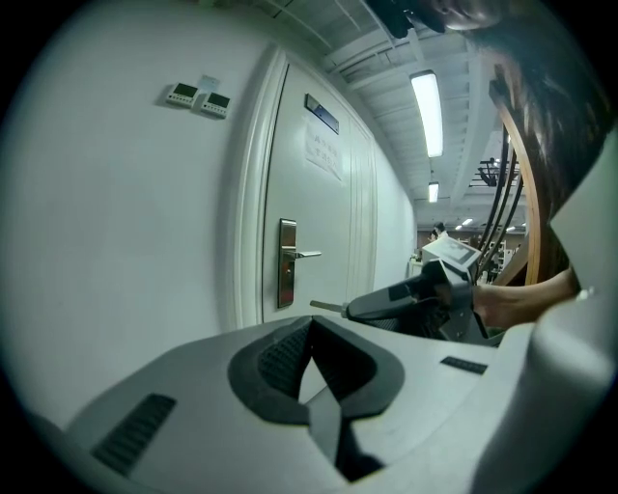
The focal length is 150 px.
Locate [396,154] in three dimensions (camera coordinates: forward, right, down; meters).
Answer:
(2.003, 1.448, -1.545)

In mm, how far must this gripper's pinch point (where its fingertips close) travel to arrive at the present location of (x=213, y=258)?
366

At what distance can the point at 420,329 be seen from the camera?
0.454ft

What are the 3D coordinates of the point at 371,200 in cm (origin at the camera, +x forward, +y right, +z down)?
(111.7, 50.2, -38.2)

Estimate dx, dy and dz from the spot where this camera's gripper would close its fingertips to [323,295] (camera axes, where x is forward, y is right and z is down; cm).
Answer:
(60.4, 5.7, 19.6)

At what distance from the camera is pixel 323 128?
65.9 centimetres

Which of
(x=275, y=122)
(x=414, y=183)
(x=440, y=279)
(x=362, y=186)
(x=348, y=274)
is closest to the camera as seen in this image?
(x=440, y=279)

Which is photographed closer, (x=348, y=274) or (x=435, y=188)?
(x=348, y=274)

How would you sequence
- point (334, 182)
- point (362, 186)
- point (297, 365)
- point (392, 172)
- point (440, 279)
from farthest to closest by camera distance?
point (392, 172), point (362, 186), point (334, 182), point (440, 279), point (297, 365)

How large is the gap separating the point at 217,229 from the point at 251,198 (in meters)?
0.14

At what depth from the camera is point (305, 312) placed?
0.63 m

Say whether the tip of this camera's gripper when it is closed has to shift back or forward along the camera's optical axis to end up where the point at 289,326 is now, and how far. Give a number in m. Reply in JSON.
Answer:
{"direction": "back", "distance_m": 0.022}

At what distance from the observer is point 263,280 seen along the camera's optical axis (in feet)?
1.55

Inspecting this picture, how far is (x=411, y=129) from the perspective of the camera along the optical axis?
1.38m

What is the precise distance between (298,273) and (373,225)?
0.85m

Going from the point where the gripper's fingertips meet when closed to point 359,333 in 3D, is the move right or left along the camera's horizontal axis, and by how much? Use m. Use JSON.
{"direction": "right", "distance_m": 0.022}

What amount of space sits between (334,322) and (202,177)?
447 mm

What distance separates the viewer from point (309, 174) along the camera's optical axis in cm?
60.4

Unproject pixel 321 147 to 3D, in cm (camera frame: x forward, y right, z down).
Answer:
(64.9, 5.5, -50.1)

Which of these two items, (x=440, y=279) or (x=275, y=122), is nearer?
(x=440, y=279)

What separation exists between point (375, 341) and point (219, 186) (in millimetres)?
462

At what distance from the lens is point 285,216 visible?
528mm

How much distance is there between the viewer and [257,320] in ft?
1.50

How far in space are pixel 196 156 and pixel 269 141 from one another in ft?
0.88

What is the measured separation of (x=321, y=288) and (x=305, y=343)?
0.62 m

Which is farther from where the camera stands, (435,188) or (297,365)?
(435,188)

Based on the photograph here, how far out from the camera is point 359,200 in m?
0.97
